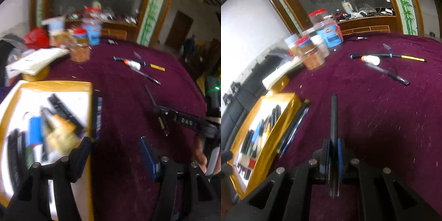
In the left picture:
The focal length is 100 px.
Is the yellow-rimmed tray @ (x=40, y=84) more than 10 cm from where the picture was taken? Yes.
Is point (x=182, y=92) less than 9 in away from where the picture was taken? No.
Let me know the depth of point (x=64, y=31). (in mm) 346 mm.
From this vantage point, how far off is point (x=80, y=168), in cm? 7.6 cm.
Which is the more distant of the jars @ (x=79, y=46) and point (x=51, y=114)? The jars @ (x=79, y=46).
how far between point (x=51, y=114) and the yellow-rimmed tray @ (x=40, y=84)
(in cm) 9.7 cm.
